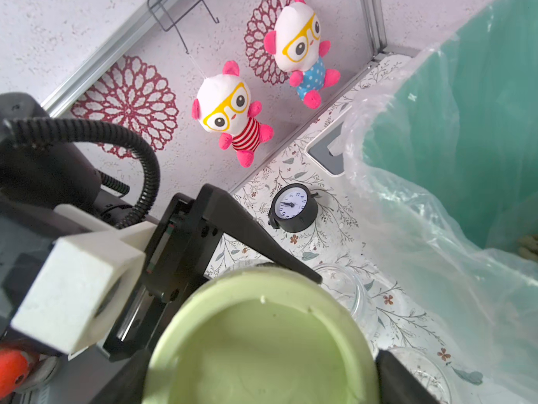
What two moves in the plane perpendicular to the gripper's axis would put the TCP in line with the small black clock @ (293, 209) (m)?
right by 0.055 metres and down by 0.126 metres
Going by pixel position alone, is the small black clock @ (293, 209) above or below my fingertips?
above
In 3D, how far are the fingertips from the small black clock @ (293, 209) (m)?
0.427 metres
